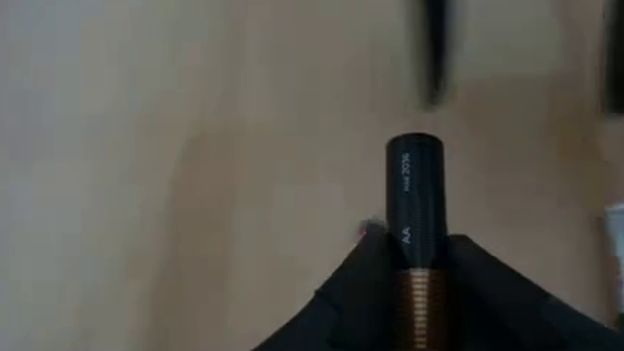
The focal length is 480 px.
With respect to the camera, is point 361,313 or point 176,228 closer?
point 361,313

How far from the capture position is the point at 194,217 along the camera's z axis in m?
0.159

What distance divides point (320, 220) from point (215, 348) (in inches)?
1.86

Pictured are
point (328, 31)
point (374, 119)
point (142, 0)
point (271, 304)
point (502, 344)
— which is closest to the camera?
point (502, 344)

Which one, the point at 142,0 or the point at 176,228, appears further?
the point at 142,0

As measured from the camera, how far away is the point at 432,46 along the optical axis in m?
0.106

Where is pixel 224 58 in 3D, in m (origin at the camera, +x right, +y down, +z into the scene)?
(-0.032, -0.044, 0.186)

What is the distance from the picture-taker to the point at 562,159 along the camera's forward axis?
146 mm

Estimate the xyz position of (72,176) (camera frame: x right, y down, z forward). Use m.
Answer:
(-0.080, 0.000, 0.174)

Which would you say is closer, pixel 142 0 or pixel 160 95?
pixel 160 95

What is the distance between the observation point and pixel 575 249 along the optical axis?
134mm

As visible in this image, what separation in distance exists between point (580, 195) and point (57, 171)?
0.568 feet

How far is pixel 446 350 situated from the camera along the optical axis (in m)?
0.086

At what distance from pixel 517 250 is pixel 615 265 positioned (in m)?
0.028

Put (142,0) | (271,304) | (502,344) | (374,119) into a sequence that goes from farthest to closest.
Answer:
(142,0)
(374,119)
(271,304)
(502,344)

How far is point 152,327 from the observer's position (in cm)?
14.6

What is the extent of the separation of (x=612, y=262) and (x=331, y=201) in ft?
0.281

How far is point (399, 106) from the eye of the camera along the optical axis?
0.165 m

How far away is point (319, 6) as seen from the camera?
0.191m

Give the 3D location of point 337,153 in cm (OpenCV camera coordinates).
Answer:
(0.9, -0.7, 16.1)

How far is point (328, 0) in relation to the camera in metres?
0.191

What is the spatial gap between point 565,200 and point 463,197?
0.031 m

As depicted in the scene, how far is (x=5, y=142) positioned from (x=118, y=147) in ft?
0.141
